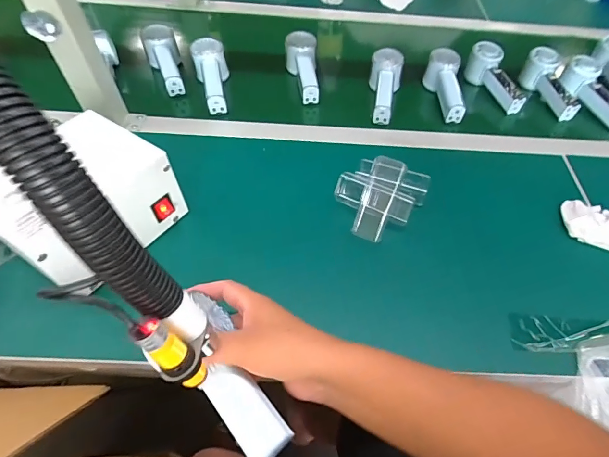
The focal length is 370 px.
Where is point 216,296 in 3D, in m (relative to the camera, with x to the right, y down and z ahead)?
(-0.082, 0.064, 0.363)

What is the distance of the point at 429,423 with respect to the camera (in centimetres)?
26.5

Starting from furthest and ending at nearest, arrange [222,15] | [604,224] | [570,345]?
[222,15] → [604,224] → [570,345]

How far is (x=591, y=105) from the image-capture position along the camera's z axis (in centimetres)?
64.1

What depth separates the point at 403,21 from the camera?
87.5 centimetres

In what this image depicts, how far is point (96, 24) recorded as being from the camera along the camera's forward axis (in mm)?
1095

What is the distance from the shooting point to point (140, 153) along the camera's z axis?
41.5cm

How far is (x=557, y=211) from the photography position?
48.7cm

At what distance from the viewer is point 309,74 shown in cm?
65.9

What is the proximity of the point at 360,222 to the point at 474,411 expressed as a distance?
258 mm

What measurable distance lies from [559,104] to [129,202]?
27.64 inches

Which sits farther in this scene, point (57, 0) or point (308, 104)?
point (308, 104)

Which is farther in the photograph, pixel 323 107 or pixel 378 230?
pixel 323 107

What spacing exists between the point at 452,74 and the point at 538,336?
46.7cm

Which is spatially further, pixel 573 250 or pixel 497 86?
pixel 497 86

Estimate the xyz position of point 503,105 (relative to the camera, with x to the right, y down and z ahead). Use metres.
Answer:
(0.365, -0.226, 0.653)

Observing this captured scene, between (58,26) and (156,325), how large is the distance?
0.454 metres

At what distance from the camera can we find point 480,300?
611 millimetres

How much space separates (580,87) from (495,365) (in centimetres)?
53.5

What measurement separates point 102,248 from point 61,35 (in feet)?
1.426

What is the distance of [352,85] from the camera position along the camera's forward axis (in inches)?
42.06

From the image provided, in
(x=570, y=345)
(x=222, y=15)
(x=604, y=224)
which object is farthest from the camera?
(x=222, y=15)

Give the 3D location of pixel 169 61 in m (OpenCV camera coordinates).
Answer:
(-0.232, -0.292, 0.680)
